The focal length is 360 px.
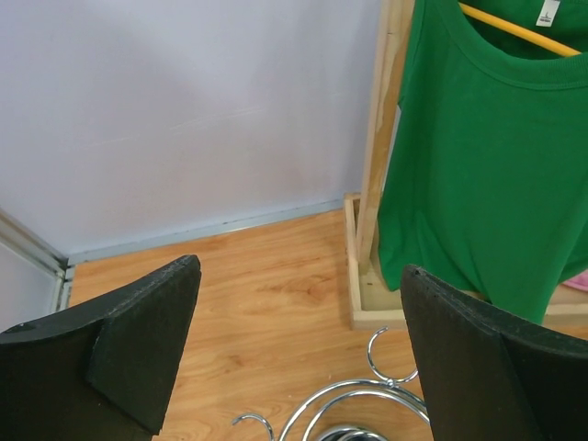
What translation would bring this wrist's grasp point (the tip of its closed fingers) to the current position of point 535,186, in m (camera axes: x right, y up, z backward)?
(0.221, 0.053, -0.183)

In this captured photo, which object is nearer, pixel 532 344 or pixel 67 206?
pixel 532 344

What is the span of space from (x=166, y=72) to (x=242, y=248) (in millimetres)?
330

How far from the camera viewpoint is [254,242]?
67.5 centimetres

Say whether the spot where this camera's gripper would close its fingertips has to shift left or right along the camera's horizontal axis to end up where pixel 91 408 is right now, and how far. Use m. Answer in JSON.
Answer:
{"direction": "left", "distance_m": 0.044}

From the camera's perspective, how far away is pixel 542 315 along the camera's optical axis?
40.2 cm

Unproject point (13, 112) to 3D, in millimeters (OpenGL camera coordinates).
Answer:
(-361, 140, -447)

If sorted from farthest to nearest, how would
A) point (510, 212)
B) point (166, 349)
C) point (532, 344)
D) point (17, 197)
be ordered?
point (17, 197) → point (510, 212) → point (166, 349) → point (532, 344)

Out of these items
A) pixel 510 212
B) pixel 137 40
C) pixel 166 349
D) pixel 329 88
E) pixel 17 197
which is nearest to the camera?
pixel 166 349

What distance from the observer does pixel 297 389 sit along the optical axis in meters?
0.53

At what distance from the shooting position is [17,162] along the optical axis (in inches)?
19.96

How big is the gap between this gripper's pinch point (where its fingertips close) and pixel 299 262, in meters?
0.50

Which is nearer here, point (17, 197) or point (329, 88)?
point (329, 88)

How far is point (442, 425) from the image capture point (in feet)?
0.34

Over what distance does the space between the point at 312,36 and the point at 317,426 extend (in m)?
0.52

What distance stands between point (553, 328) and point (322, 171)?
17.47 inches

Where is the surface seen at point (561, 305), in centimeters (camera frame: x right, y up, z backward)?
(37.6, -11.7, -50.9)

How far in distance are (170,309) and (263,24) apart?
1.323 ft

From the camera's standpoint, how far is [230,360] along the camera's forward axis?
1.827 feet

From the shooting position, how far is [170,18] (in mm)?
397

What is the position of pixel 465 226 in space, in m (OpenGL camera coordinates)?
(0.213, -0.003, -0.460)

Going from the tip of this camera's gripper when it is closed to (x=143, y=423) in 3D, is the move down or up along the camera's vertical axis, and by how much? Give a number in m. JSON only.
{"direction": "down", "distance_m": 0.038}

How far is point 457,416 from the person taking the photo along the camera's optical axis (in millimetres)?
93

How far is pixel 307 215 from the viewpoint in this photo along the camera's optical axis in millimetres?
700

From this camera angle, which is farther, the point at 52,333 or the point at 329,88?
the point at 329,88

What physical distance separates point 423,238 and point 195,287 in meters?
0.49

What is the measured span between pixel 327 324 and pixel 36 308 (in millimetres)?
515
